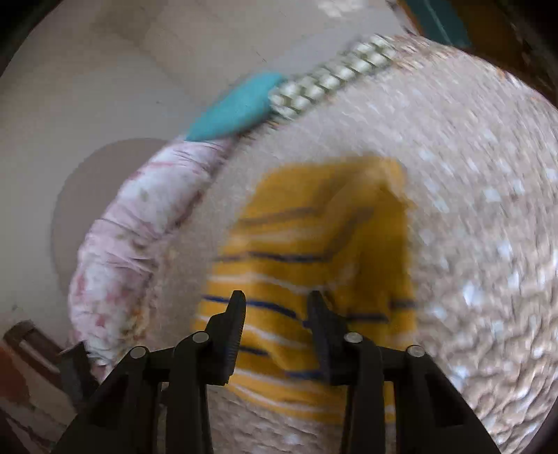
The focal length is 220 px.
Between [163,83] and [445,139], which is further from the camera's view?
[163,83]

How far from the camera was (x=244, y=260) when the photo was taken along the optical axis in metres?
0.208

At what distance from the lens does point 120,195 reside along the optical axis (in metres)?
0.570

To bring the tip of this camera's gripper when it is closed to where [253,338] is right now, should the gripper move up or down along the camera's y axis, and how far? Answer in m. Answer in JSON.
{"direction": "down", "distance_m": 0.043}

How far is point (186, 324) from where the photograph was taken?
321 millimetres

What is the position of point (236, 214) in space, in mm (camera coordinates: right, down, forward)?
(-78, -50, 430)

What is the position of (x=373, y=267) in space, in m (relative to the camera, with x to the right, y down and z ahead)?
(0.071, 0.021, 0.142)

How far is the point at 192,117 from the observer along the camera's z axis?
1.835m

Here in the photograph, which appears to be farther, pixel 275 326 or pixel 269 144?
pixel 269 144

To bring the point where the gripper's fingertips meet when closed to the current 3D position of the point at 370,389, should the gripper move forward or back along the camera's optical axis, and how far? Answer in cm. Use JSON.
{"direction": "back", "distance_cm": 8.1}

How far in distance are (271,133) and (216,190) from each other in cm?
25.0

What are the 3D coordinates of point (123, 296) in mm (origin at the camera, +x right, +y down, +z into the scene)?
(-465, 178, 520)

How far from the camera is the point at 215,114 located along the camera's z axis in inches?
25.78

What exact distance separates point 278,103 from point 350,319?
0.627 meters

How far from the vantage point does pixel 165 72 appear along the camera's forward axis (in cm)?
154.3

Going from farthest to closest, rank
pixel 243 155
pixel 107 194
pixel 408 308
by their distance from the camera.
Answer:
1. pixel 107 194
2. pixel 243 155
3. pixel 408 308

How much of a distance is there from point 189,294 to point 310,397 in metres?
0.315

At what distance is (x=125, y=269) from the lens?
21.08 inches

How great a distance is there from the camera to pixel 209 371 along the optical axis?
0.208ft

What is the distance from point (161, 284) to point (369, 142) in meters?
0.572

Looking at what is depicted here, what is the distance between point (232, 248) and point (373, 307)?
15.9cm

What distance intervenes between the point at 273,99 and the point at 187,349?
0.677 metres

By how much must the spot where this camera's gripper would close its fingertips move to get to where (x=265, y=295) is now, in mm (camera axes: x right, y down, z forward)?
(-9, 10, 41)

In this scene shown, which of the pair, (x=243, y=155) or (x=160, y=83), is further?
(x=160, y=83)

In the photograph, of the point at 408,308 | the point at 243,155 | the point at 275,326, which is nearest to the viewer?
the point at 408,308

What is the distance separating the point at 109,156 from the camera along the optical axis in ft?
3.709

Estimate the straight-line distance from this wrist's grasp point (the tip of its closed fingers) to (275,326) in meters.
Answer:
0.036
